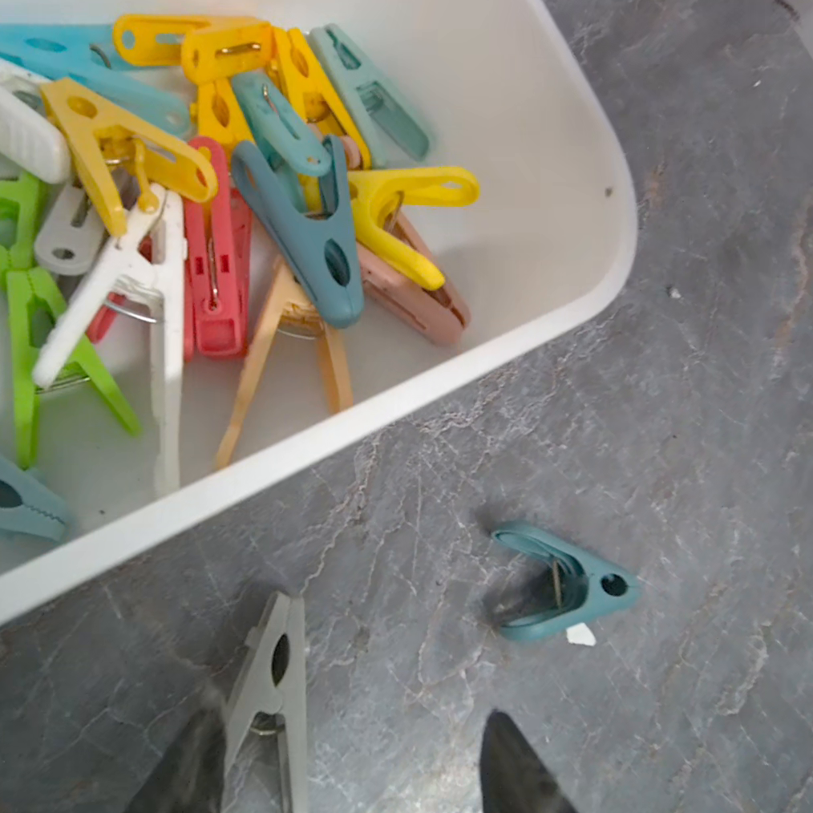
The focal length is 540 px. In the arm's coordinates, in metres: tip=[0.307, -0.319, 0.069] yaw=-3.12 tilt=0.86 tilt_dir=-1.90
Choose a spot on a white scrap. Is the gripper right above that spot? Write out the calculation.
White scrap: pixel (581, 637)
Spot straight below the gripper: (273, 695)
Error right in the picture ≈ 0.108 m
Error up in the picture ≈ 0.012 m
Picture right, in the arm's axes = (cos(yaw), sin(yaw)) = (cos(-3.12), sin(-3.12)) = (-1.000, -0.022)
Picture up, in the arm's axes = (-sin(yaw), cos(yaw)) = (0.022, -1.000)
Move = error right × picture right + error up × picture up = 0.108 × (-1.000, -0.022) + 0.012 × (0.022, -1.000) = (-0.108, -0.014) m
New position = tip + move = (0.307, -0.319) + (-0.108, -0.014) = (0.199, -0.333) m
Distance to move = √((-0.108)² + (-0.014)²) = 0.109 m
Lined up (within 0.02 m)? 0.109 ≥ 0.02, so no
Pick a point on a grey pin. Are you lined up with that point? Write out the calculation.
Grey pin: pixel (275, 702)
Spot straight below the gripper: (273, 695)
Error right in the picture ≈ 0.001 m
Error up in the picture ≈ -0.002 m
Picture right, in the arm's axes = (cos(yaw), sin(yaw)) = (cos(-3.12), sin(-3.12)) = (-1.000, -0.022)
Picture up, in the arm's axes = (-sin(yaw), cos(yaw)) = (0.022, -1.000)
Move = error right × picture right + error up × picture up = 0.001 × (-1.000, -0.022) + (-0.002) × (0.022, -1.000) = (-0.001, 0.002) m
New position = tip + move = (0.307, -0.319) + (-0.001, 0.002) = (0.306, -0.317) m
Distance to move = √((-0.001)² + 0.002²) = 0.002 m
Lined up (within 0.02 m)? 0.002 < 0.02, so yes
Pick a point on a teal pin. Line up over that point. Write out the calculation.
Teal pin: pixel (558, 586)
Spot straight below the gripper: (273, 695)
Error right in the picture ≈ 0.094 m
Error up in the picture ≈ 0.027 m
Picture right, in the arm's axes = (cos(yaw), sin(yaw)) = (cos(-3.12), sin(-3.12)) = (-1.000, -0.022)
Picture up, in the arm's axes = (-sin(yaw), cos(yaw)) = (0.022, -1.000)
Move = error right × picture right + error up × picture up = 0.094 × (-1.000, -0.022) + 0.027 × (0.022, -1.000) = (-0.093, -0.029) m
New position = tip + move = (0.307, -0.319) + (-0.093, -0.029) = (0.214, -0.348) m
Distance to move = √((-0.093)² + (-0.029)²) = 0.097 m
Lined up before the move (within 0.02 m)? 0.097 ≥ 0.02, so no
